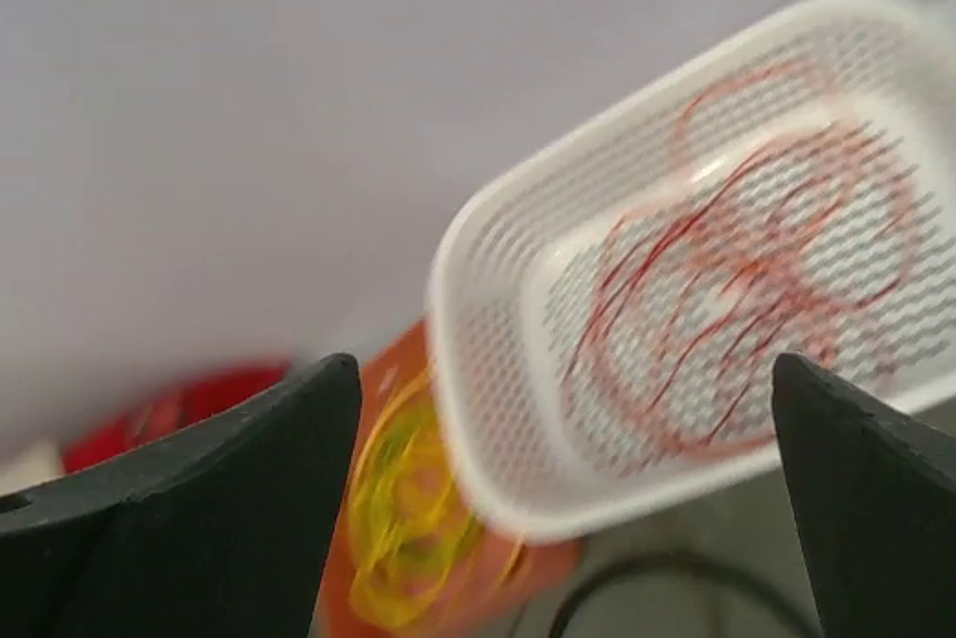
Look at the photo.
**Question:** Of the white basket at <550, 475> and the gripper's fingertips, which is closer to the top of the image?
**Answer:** The gripper's fingertips are closer to the top edge than the white basket at <550, 475>.

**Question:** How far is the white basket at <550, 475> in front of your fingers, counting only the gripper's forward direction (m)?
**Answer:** Approx. 0.126 metres.

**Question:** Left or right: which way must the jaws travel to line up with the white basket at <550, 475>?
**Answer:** Easy: left.

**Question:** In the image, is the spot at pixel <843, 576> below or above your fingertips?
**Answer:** The spot at pixel <843, 576> appears below the fingertips in the image.

